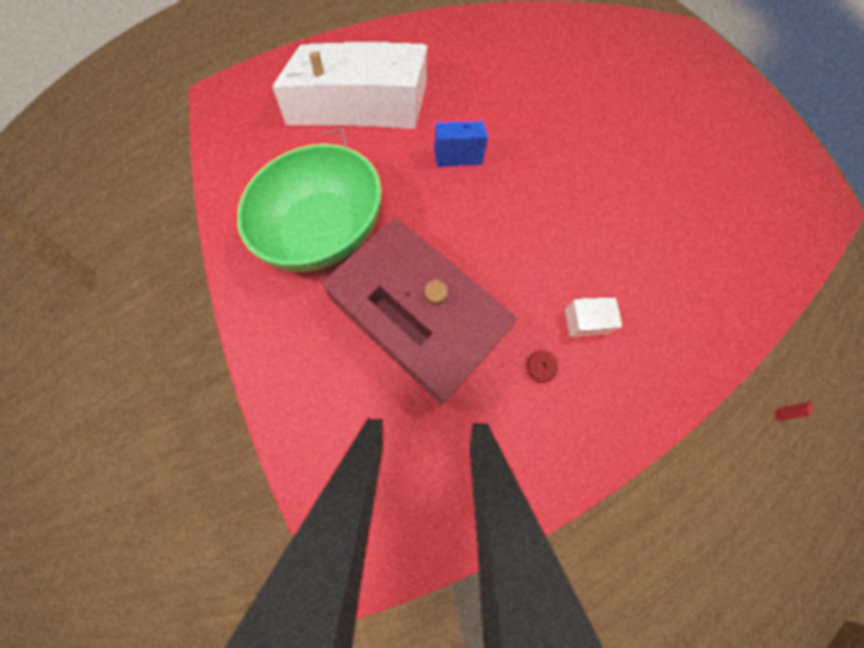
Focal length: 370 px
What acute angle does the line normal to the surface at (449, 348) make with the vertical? 0 deg.
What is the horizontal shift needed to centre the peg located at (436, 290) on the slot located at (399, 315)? 39 millimeters.
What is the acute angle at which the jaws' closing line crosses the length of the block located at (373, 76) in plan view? 5 deg.
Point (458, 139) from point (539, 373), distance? 284 millimeters.
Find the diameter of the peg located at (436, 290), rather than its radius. 20 millimeters.
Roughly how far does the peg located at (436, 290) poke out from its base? 12 millimeters.
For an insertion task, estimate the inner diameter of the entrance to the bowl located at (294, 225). 155 millimeters.
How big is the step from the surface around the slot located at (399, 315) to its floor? 35 millimeters.
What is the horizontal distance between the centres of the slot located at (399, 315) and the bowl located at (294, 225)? 166 millimeters.
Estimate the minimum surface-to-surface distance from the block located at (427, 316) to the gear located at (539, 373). 33 millimeters.
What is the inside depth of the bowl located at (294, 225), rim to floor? 51 millimeters.
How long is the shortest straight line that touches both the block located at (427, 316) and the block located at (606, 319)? 70 millimeters.
